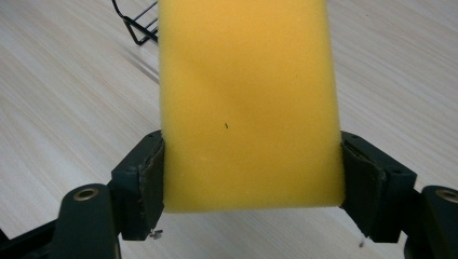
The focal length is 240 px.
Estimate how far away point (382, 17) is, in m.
0.298
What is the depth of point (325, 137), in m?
0.087
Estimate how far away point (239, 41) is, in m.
0.089
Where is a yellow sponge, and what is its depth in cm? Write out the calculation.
Location: (250, 118)
Endpoints: (161, 106), (335, 100)
Span in the image = √((335 − 161)² + (106 − 100)²) = 174 px
Real span ≈ 6.6 cm
Depth = focal length × real span ÷ span in the image = 240 × 6.6 ÷ 174 = 9.1 cm
